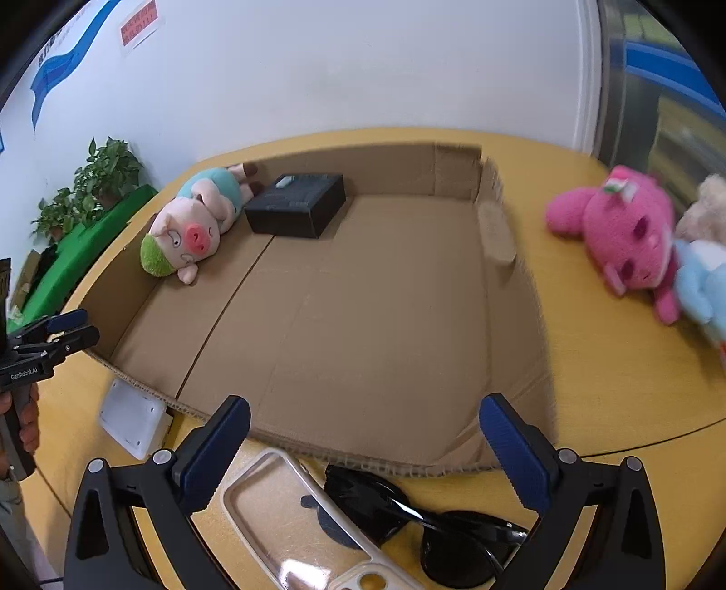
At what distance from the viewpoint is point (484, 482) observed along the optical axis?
0.146m

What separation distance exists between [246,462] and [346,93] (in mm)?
832

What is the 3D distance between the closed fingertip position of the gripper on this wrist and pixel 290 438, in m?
0.088

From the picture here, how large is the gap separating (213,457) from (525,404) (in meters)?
0.139

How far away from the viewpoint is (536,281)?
0.804 ft

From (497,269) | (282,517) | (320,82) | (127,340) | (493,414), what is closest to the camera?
(493,414)

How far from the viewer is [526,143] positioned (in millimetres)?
536

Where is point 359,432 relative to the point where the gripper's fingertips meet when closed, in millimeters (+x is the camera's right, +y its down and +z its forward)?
(-3, 43, 48)

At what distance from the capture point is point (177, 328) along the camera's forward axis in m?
0.259

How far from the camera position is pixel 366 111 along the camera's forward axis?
24.79 inches

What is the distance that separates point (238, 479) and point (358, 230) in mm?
281

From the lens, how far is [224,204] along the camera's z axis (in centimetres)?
31.5

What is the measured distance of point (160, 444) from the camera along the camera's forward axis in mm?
176

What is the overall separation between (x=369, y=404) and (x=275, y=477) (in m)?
0.087

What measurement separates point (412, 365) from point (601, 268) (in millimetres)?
258

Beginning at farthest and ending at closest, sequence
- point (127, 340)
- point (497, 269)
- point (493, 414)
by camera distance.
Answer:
1. point (127, 340)
2. point (497, 269)
3. point (493, 414)

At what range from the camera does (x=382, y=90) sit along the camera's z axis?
57.1cm

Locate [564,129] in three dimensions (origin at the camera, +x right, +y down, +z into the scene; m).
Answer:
(0.573, -0.529, 0.501)

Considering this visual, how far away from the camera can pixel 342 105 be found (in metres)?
0.622

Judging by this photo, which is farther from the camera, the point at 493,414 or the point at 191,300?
the point at 191,300

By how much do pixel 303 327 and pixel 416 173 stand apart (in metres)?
0.250

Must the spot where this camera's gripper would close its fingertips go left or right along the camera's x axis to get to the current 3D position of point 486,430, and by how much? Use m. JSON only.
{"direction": "right", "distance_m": 0.047}

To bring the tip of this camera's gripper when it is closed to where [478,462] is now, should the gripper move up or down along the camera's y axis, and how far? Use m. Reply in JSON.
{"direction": "down", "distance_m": 0.058}

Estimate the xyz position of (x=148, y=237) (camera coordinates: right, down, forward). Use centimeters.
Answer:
(-26.3, -9.5, 25.8)

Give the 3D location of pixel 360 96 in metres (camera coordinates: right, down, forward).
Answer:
(-0.008, -0.599, 0.594)

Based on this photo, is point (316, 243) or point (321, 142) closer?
point (316, 243)

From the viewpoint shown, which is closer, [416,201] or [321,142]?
[416,201]
